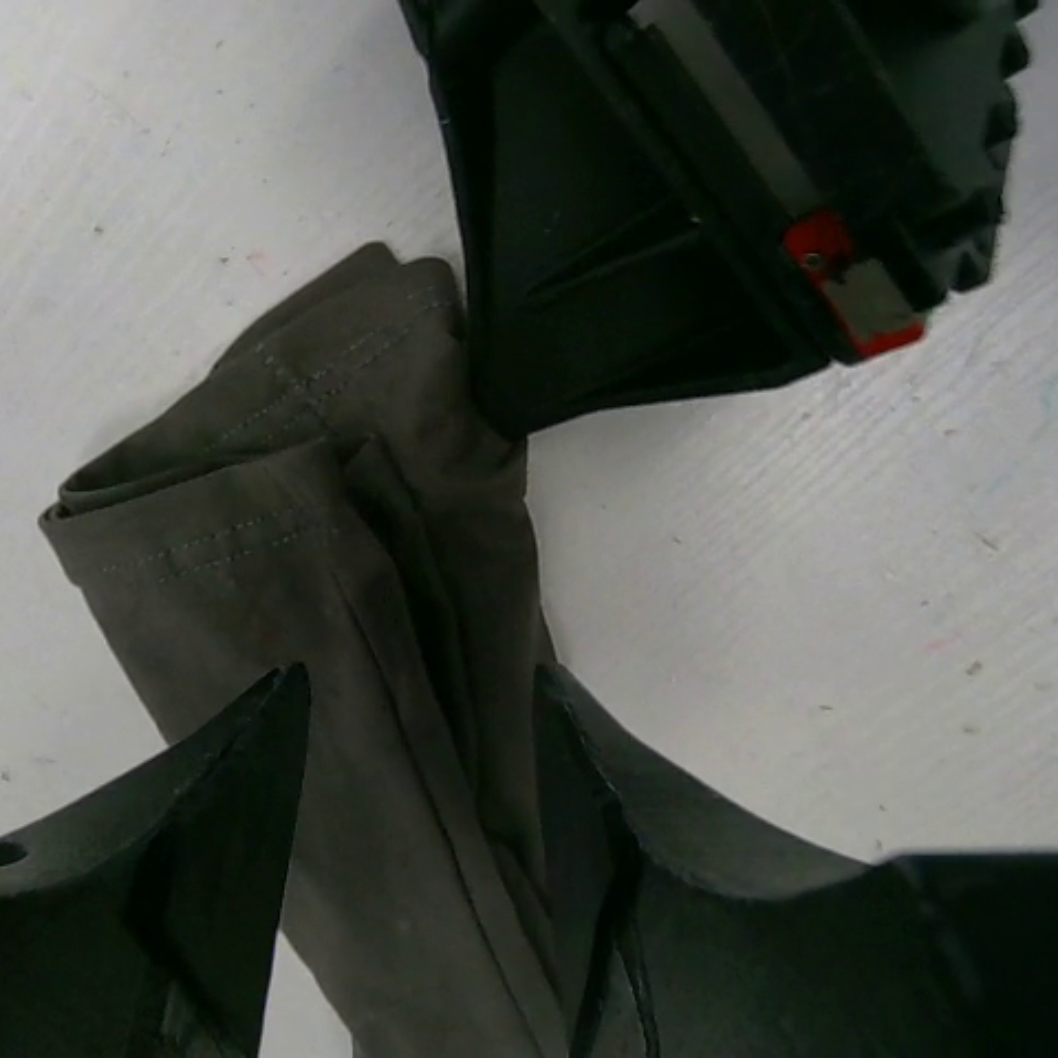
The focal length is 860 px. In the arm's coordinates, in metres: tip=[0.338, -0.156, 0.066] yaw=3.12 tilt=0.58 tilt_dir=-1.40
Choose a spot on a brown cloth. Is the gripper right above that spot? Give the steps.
Brown cloth: pixel (316, 512)
Where the gripper would land: (447, 615)
Gap right in the picture ≈ -0.023 m
Gap up in the picture ≈ 0.025 m
Picture right, in the arm's axes = (cos(yaw), sin(yaw)) = (cos(3.12), sin(3.12)) = (-1.000, 0.022)
Picture up, in the arm's axes = (-sin(yaw), cos(yaw)) = (-0.022, -1.000)
Move = gap right × picture right + gap up × picture up = -0.023 × (-1.000, 0.022) + 0.025 × (-0.022, -1.000) = (0.022, -0.026) m
New position = tip + move = (0.338, -0.156) + (0.022, -0.026) = (0.360, -0.182) m
Distance to move = √(0.022² + (-0.026)²) = 0.034 m
Lined up (within 0.02 m)? 0.034 ≥ 0.02, so no
